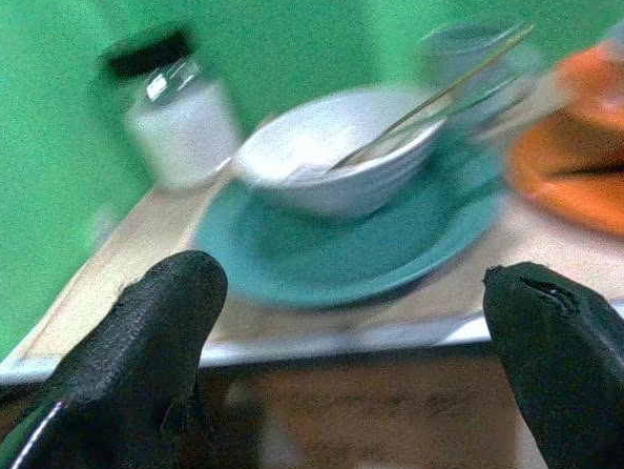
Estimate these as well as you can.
What is the distance between the camera and point (496, 337)? (Unit: cm) Answer in a sentence. -> I'd estimate 10cm.
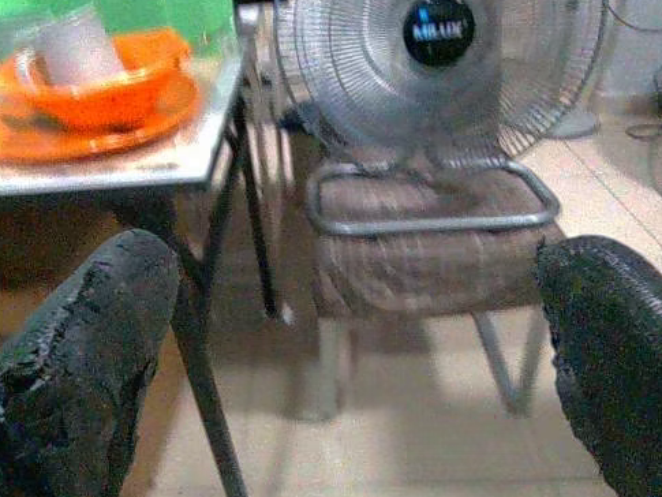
What is the distance between the camera and the fan at pixel (444, 30)? (Unit: cm) Answer in a sentence. -> I'd estimate 68cm.
